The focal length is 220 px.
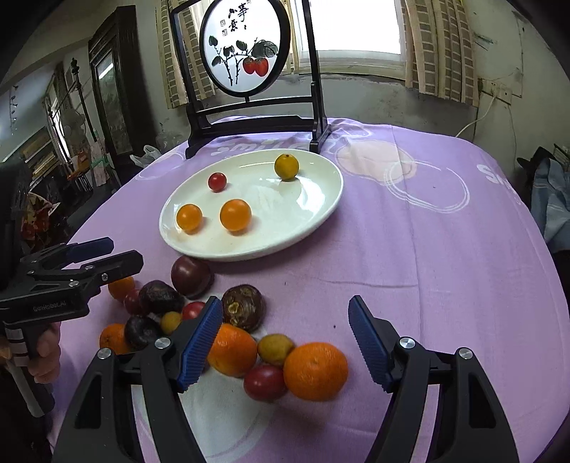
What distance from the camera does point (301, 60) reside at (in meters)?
0.792

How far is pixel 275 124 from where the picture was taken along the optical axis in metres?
0.461

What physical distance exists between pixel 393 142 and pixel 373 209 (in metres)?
0.235

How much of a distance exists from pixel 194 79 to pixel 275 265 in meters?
1.242

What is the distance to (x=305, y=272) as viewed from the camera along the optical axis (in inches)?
8.52

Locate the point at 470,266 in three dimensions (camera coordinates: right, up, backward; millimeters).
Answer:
(205, -27, -179)

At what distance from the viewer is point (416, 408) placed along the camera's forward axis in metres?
0.041

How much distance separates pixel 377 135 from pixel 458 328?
16.91 inches

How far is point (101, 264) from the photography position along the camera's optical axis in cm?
11.4

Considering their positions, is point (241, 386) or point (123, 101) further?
point (123, 101)

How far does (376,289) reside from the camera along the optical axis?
0.191m

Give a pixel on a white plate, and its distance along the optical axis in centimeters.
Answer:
[303, 206], 28.0 centimeters

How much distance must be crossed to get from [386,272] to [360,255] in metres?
0.034

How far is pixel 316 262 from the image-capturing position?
223 millimetres

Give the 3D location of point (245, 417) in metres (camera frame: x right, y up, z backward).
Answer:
(-0.031, -0.132, -0.125)

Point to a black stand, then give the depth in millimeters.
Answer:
(249, 120), 481 millimeters

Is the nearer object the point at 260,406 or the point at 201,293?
the point at 260,406

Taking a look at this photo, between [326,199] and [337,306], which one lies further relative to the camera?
[326,199]

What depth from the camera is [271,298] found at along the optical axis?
0.657ft

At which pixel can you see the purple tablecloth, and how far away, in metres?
[427,249], 0.209 metres
